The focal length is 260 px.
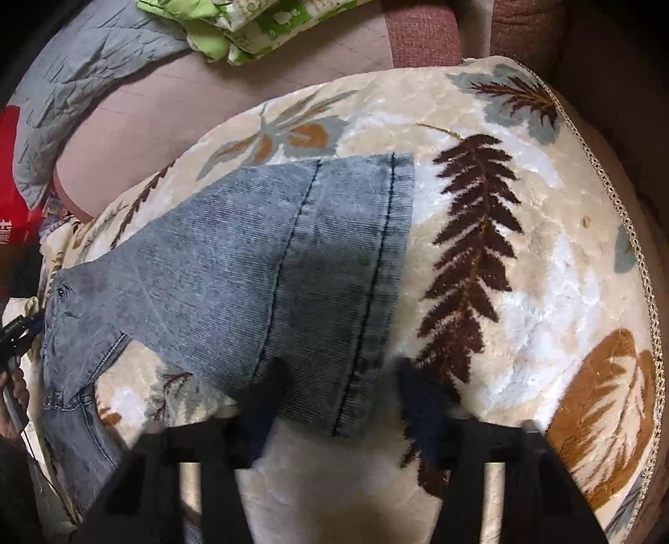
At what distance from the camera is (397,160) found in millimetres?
150

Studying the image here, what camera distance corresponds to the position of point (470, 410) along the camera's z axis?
0.338 feet

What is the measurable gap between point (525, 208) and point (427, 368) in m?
0.115

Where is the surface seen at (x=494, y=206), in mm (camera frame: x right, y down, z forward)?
(94, -53, 128)

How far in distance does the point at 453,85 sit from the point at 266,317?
25.8 cm

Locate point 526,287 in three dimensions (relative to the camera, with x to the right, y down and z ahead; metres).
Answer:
(0.100, -0.004, 0.111)

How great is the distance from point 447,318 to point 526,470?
0.083m

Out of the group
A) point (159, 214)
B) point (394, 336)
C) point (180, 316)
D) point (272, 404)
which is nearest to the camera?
point (272, 404)

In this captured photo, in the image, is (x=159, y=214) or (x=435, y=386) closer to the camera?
(x=435, y=386)

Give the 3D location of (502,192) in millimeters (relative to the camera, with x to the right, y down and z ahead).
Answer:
(103, -63, 129)

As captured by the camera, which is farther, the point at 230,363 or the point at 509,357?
the point at 230,363

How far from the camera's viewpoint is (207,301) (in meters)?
0.146

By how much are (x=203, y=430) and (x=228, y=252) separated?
10.9cm

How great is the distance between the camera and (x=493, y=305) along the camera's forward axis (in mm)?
114

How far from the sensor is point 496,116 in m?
0.146

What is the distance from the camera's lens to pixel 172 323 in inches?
5.75

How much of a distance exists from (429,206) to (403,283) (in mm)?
50

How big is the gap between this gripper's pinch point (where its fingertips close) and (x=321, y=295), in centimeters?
3.8

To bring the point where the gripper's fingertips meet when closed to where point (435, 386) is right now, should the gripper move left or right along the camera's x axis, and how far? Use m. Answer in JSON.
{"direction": "right", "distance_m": 0.045}

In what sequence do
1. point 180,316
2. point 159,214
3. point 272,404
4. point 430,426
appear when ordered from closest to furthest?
point 430,426
point 272,404
point 180,316
point 159,214

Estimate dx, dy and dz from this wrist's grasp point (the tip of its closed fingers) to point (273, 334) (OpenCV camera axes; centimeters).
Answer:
(-3.6, -1.5, 0.7)

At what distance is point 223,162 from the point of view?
0.210 m

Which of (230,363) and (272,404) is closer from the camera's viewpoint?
(272,404)

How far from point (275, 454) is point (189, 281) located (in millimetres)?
119

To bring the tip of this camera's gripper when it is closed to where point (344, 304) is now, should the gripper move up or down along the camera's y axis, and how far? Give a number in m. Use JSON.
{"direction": "up", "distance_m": 0.031}

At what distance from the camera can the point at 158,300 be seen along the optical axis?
0.151m

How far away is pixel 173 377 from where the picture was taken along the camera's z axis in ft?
0.482
